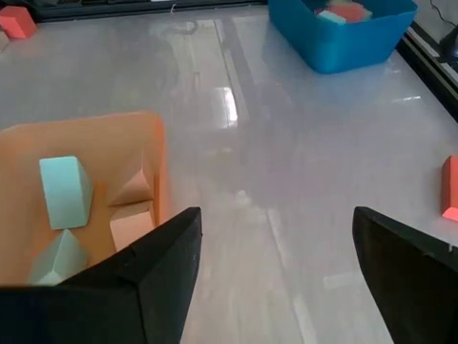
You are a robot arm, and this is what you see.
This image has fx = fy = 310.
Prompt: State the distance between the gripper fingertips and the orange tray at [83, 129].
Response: The fingertips are 19.9cm from the orange tray at [83, 129].

